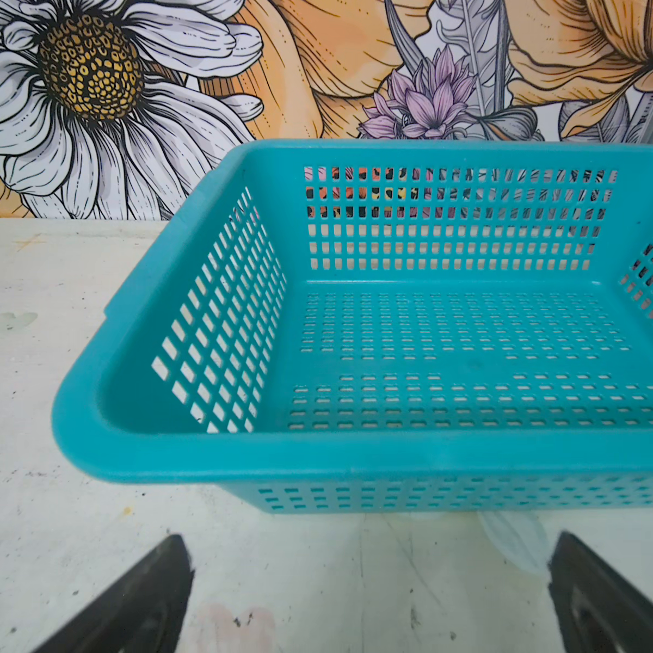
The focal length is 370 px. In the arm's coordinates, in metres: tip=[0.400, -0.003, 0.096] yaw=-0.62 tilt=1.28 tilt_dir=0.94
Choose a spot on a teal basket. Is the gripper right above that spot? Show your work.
Teal basket: pixel (423, 459)
Spot straight below the gripper: (364, 637)
Gap right in the image: about 0.016 m
Gap up in the image: about 0.017 m
Image right, in the arm's axes = (cos(yaw), sin(yaw)) = (cos(-0.62), sin(-0.62)) = (0.814, -0.581)
Image up, in the arm's axes = (-sin(yaw), cos(yaw)) = (0.581, 0.814)
Move = gap right * image right + gap up * image up = 0.016 * (0.814, -0.581) + 0.017 * (0.581, 0.814) = (0.023, 0.005) m
New position = tip + move = (0.400, -0.003) + (0.023, 0.005) = (0.423, 0.002) m
Distance to move = sqrt(0.023^2 + 0.005^2) = 0.024 m
Lined up (within 0.02 m)? 0.024 >= 0.02, so no
